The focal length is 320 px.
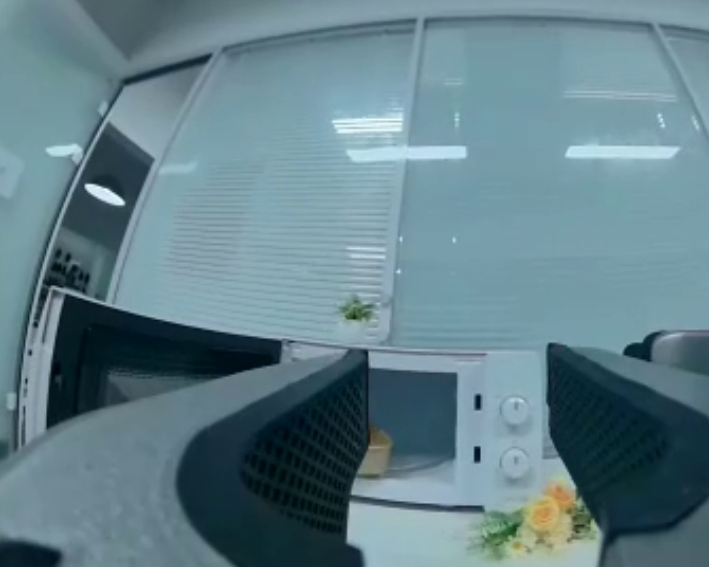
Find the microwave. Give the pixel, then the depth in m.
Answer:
[477,424], 0.455 m

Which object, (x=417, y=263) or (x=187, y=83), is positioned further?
(x=187, y=83)

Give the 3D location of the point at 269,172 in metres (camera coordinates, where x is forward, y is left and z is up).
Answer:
(1.095, 0.307, 0.370)

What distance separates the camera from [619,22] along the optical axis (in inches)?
27.95

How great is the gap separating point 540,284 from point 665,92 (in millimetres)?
885

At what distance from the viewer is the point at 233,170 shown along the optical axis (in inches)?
45.52

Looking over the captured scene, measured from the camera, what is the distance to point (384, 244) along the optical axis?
0.882m

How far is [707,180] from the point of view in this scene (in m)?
0.547

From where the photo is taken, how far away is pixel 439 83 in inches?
36.90

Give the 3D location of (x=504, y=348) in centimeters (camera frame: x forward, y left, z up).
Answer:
(72.5, -34.7, -17.0)

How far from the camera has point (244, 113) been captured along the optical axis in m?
1.227

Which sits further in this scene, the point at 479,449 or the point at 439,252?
the point at 439,252

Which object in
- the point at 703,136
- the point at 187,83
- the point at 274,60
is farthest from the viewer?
the point at 187,83

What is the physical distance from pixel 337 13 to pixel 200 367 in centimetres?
153.4

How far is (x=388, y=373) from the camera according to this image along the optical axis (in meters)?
0.573

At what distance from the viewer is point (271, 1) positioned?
4.581ft

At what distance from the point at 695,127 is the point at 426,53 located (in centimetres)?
104.6

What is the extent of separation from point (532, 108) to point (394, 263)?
666 millimetres
